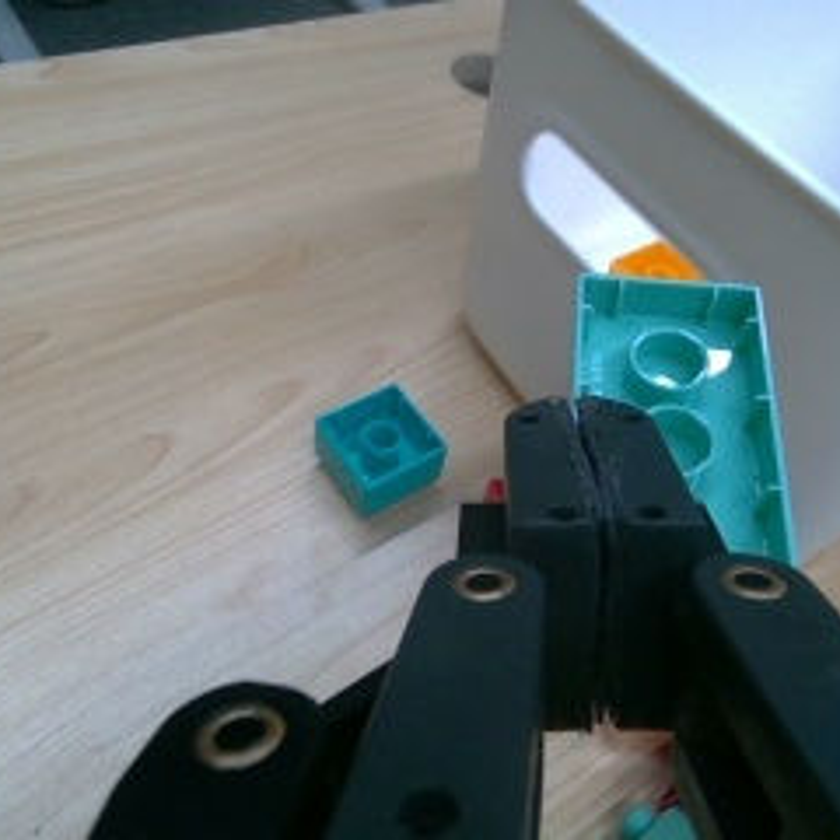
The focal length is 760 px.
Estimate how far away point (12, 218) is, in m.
0.301
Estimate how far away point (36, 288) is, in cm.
28.3
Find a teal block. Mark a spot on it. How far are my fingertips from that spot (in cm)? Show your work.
Where the fingertips would meet: at (562, 471), depth ≈ 11.4 cm
Teal block: at (379, 446), depth ≈ 25.5 cm
Ahead = object depth − fingertip depth = 25.5 − 11.4 = 14.1 cm
Right of the fingertips ≈ -4.9 cm
Down from the fingertips ≈ 0.1 cm
Distance = √(ahead² + right² + down²) = √(14.1² + (-4.9)² + 0.1²) = 14.9 cm
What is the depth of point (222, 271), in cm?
30.6
